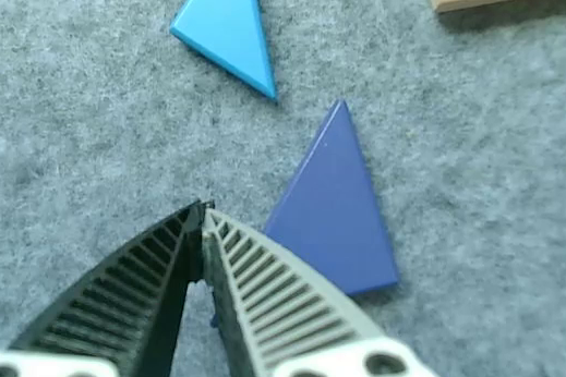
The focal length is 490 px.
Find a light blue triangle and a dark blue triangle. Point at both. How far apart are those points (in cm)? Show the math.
Light blue triangle: at (226, 13), depth ~ 12.8 cm
Dark blue triangle: at (335, 206), depth ~ 11.9 cm
Difference across the image ~ 5.6 cm
Depth difference = 12.8 - 11.9 = 0.9 cm
Total distance = sqrt(difference across the image**2 + depth difference**2) = sqrt(5.6**2 + 0.9**2) = 5.7 cm
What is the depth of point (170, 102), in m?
0.14
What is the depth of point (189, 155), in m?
0.14
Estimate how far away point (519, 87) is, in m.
0.12
